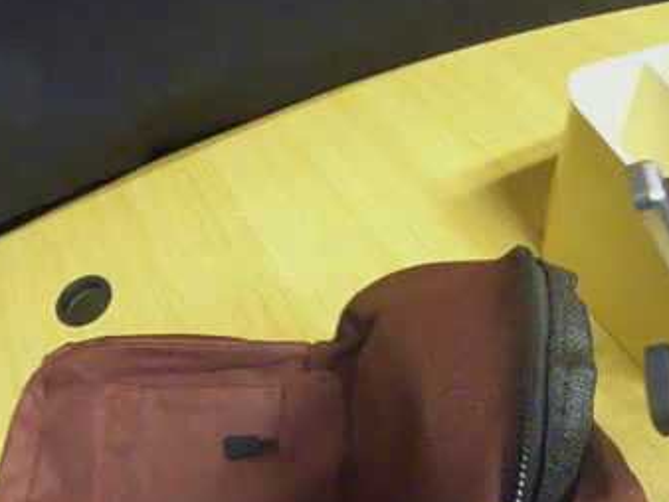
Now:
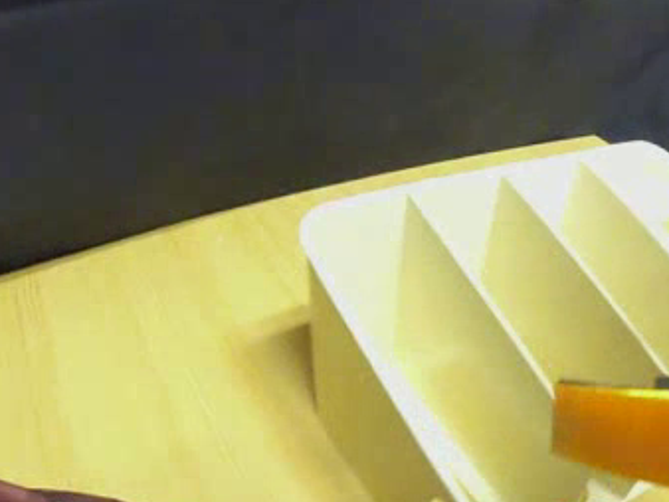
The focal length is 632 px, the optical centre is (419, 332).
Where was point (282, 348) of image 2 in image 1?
[491, 198]
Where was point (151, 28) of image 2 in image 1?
out of view
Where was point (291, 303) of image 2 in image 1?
[486, 155]
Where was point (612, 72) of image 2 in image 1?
out of view
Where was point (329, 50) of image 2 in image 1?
out of view
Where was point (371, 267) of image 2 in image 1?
[610, 123]
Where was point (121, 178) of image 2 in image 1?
[299, 49]
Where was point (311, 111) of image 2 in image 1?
out of view
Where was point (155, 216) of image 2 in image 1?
[324, 84]
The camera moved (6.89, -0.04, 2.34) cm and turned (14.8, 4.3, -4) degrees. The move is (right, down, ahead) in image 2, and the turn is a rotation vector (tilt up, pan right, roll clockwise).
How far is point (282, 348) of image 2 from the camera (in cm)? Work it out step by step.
Same point in image 1: (491, 198)
Lens distortion: too large to triangulate
Estimated depth ≈ 25.8 cm
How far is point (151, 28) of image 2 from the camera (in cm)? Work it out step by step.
Same point in image 1: out of view, so can't triangulate
Estimated depth ≈ 19.6 cm
